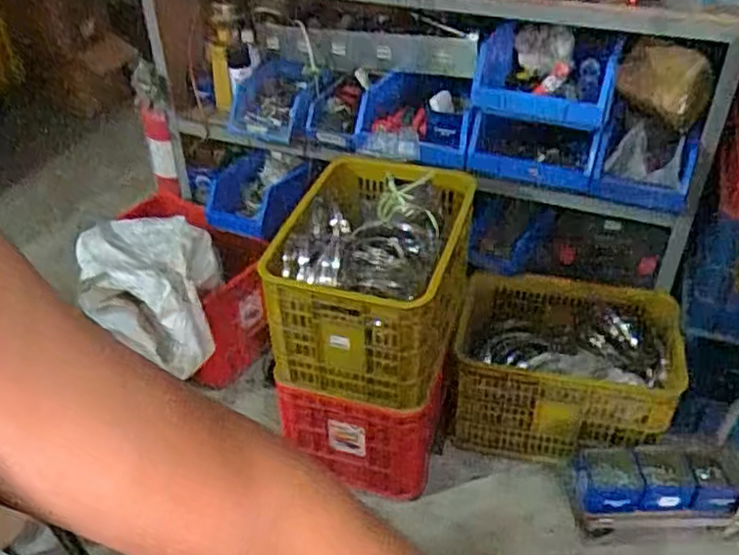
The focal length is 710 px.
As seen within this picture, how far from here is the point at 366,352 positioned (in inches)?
57.64

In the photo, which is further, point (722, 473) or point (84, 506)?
point (722, 473)

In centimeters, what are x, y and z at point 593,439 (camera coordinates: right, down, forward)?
(55.0, 39.8, 173.5)

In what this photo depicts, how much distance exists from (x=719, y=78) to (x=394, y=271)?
0.774 metres

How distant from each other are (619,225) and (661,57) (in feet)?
1.434

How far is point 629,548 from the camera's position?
1.636 m

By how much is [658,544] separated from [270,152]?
1.422 metres

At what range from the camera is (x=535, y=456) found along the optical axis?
1.815 m

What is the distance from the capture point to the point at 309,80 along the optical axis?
207.6 centimetres

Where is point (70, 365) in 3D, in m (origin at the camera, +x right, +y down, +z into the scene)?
(-0.128, 0.037, 0.301)

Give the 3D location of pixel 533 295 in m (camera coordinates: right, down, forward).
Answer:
(0.447, 0.049, 1.923)

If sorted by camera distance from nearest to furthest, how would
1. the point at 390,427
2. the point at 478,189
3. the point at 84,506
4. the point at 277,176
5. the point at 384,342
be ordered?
the point at 84,506
the point at 384,342
the point at 390,427
the point at 478,189
the point at 277,176

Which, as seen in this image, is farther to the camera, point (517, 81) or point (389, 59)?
point (389, 59)

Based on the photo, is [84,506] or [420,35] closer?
[84,506]

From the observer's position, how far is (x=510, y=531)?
172.6 cm

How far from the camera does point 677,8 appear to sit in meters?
1.406

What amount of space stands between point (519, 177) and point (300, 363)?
2.327 ft

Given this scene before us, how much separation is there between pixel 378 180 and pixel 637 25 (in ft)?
2.264

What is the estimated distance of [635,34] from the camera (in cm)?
146.1

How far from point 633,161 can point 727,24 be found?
352 millimetres

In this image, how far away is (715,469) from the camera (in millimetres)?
1660

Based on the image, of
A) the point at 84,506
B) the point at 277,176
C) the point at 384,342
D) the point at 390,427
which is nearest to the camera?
the point at 84,506

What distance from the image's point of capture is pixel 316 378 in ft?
5.246
